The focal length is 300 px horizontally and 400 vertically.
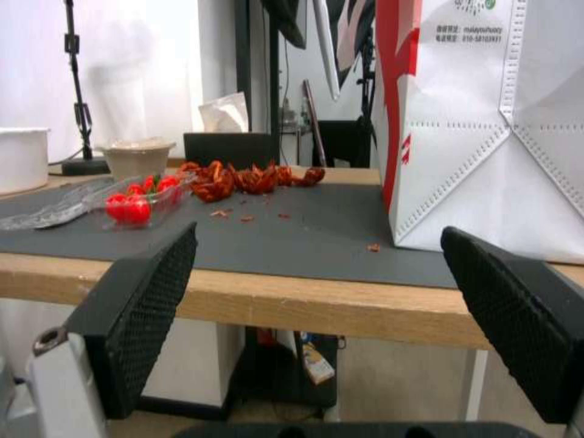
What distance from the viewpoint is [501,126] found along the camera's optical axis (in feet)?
0.923

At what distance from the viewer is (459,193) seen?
0.296 metres

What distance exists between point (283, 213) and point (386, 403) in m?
1.054

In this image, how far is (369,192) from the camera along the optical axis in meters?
0.568

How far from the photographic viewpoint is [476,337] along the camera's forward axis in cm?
21.4

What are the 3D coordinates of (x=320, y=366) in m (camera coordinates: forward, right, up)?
(1.249, 0.113, -0.464)

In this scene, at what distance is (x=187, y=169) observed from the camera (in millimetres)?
608

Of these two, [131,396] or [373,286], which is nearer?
[131,396]

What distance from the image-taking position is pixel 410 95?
0.289m

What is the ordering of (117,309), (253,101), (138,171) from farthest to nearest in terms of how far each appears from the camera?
1. (253,101)
2. (138,171)
3. (117,309)

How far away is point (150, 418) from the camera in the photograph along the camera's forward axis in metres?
1.181

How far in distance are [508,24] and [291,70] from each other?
269.6cm

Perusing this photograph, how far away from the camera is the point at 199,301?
25.2 cm

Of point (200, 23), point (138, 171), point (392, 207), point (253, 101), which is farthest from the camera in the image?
point (253, 101)

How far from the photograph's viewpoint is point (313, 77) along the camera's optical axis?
279.0 cm

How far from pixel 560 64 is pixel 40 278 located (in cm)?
50.0

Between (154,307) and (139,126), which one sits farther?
(139,126)

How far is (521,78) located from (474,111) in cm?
4.3

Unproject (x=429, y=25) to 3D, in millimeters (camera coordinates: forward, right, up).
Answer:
(277, 128, 138)

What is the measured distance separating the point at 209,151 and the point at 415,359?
1231mm

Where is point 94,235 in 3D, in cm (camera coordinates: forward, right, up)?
(36.5, -24.9, -1.4)

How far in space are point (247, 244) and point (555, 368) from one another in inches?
11.37

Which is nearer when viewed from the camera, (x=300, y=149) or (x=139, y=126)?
(x=139, y=126)
